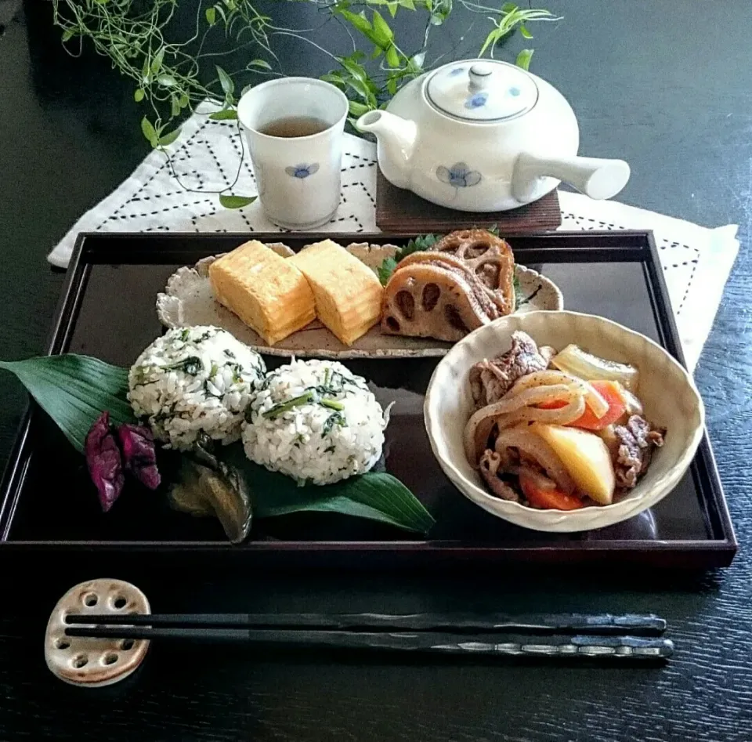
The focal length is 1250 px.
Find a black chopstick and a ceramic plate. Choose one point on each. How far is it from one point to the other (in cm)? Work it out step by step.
Black chopstick: pixel (403, 640), depth ≈ 49.2 cm
Ceramic plate: pixel (316, 337), depth ≈ 61.1 cm
Gap across the image ≈ 12.9 cm
Depth gap = 61.1 − 49.2 = 11.9 cm
Straight-line distance = √(gap across the image² + depth gap²) = √(12.9² + 11.9²) = 17.6 cm
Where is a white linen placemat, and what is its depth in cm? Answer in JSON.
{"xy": [222, 159], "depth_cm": 73.1}
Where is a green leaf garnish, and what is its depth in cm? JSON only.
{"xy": [332, 497], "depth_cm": 52.4}
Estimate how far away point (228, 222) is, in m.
0.690
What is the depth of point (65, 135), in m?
0.748
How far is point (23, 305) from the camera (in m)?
0.641
